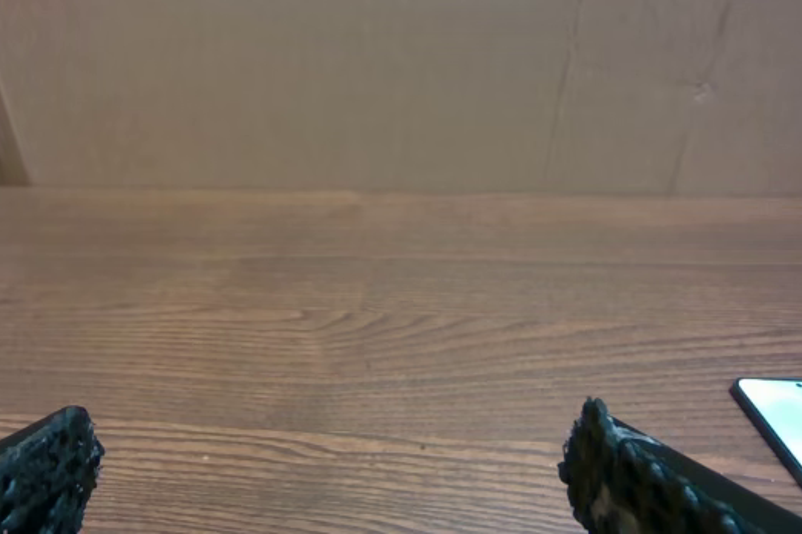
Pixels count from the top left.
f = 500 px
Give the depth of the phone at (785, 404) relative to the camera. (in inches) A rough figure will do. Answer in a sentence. The phone at (785, 404) is at a depth of 12in.
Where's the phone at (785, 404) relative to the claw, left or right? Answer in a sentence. The lateral correction needed for the phone at (785, 404) is to the right.
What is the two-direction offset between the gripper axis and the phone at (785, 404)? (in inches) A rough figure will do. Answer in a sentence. Aligning the claw with the phone at (785, 404) in the end effector's frame takes 11in to the right and 6in down.
